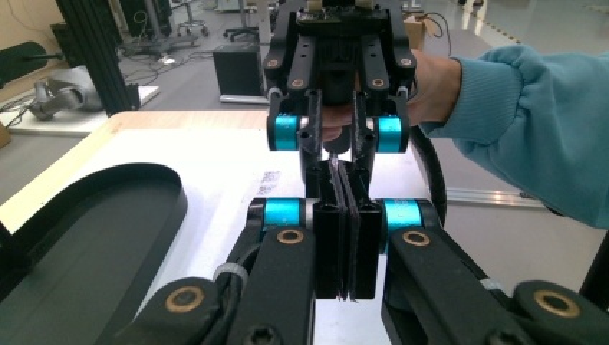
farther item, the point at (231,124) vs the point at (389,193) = point at (231,124)
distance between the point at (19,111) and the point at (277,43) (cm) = 266
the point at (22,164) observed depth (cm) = 163
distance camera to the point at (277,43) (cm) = 16
